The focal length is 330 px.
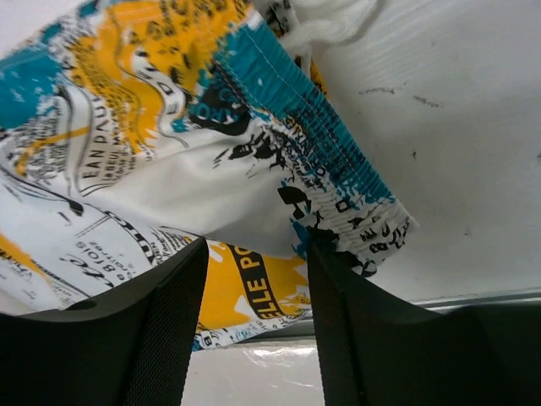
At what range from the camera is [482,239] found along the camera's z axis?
0.175 metres

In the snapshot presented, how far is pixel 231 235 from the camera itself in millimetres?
148

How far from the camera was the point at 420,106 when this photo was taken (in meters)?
0.145

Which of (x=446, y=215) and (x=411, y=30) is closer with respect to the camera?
(x=411, y=30)

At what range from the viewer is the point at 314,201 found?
0.453ft

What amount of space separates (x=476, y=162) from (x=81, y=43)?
0.188 meters

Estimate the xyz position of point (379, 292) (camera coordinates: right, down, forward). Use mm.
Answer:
(29, 22, 88)

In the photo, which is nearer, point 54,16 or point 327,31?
point 327,31

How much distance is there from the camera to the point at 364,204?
0.134 meters

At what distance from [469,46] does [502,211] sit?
0.082m

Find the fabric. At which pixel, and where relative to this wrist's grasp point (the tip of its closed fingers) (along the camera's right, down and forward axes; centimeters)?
(161, 127), offset (-4.4, -5.4, 0.3)

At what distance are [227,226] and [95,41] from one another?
0.323 ft

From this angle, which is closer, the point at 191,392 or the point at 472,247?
the point at 472,247

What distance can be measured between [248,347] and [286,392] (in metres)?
0.075

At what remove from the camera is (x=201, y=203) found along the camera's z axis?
0.148m

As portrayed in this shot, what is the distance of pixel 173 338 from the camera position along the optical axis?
0.312 ft

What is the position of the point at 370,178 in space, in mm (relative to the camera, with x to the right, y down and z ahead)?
(39, -12, 131)

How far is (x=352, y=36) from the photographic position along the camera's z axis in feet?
0.449

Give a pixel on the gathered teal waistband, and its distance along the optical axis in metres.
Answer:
[355,199], 0.133 metres
